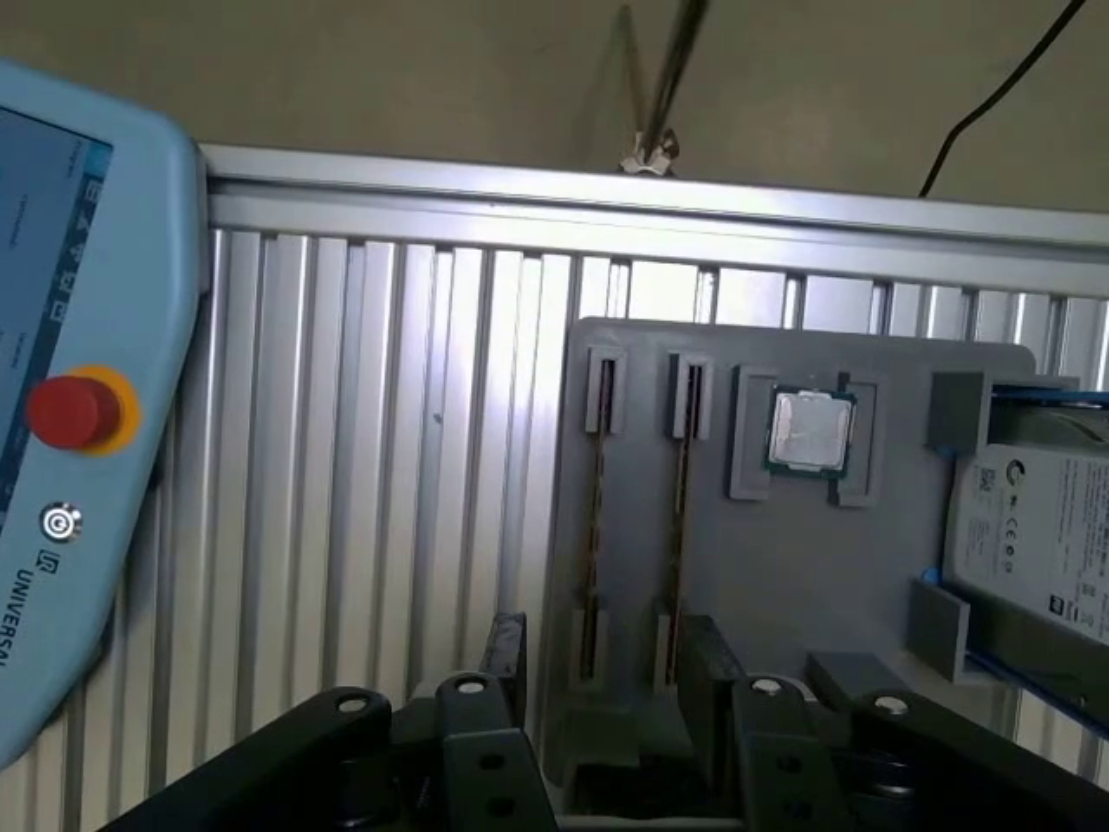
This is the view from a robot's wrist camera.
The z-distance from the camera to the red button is 25.9 cm.
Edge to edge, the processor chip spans 3.4 cm.
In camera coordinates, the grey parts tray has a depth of 30.5 cm.
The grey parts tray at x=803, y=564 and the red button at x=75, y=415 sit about 30.5 cm from each other.
